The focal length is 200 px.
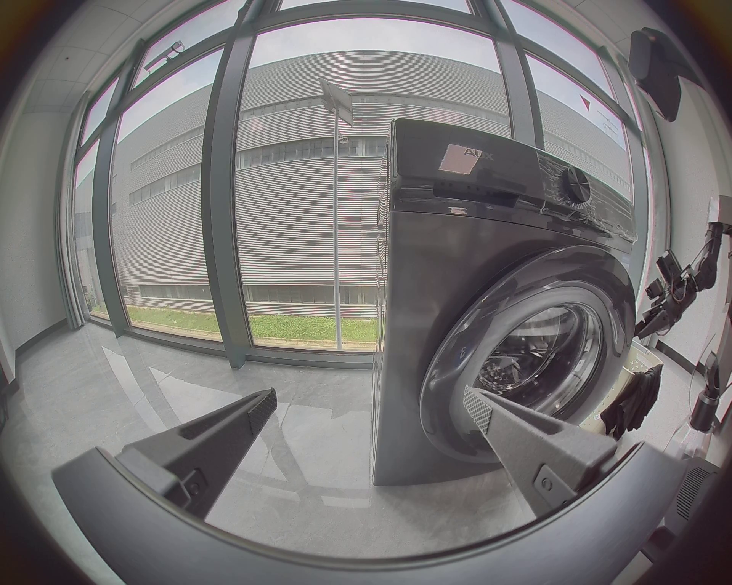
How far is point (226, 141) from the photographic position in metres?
0.687

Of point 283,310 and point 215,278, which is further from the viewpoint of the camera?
point 283,310

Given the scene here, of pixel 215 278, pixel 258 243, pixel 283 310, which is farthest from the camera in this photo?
pixel 283 310

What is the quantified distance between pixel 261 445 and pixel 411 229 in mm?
828

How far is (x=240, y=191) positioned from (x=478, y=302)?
1112 mm

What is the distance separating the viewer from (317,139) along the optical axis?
0.759m

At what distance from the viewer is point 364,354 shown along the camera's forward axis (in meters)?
1.074

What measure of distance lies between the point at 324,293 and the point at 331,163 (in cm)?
62.6

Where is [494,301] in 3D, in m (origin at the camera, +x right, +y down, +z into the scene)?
(0.164, 0.011, 0.224)

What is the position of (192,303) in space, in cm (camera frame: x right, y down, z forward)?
(-109.6, 7.0, 100.8)

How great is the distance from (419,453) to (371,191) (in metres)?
0.944

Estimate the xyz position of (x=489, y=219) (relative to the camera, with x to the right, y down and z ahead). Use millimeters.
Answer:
(160, -94, 222)

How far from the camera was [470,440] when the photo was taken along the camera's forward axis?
1.066 ft

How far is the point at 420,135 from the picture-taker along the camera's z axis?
0.197 meters

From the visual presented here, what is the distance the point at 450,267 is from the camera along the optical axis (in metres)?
0.245

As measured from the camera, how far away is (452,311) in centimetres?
26.5

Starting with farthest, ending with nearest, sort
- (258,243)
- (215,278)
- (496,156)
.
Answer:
(258,243) > (215,278) > (496,156)

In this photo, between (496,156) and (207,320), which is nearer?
(496,156)

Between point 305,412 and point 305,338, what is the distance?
1.391ft

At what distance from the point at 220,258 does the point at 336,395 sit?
84.4cm

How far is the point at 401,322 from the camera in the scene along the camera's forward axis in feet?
0.889

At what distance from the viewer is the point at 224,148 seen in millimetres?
691

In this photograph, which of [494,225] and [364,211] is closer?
[494,225]
